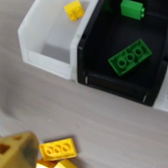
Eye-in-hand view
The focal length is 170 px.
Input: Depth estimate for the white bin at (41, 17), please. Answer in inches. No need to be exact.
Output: 11 in
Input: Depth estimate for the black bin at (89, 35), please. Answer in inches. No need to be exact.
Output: 9 in
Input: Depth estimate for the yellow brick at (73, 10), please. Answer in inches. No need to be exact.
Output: 12 in
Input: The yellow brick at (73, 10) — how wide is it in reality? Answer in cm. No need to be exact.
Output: 3 cm
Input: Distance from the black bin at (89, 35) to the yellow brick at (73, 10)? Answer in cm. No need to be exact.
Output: 11 cm
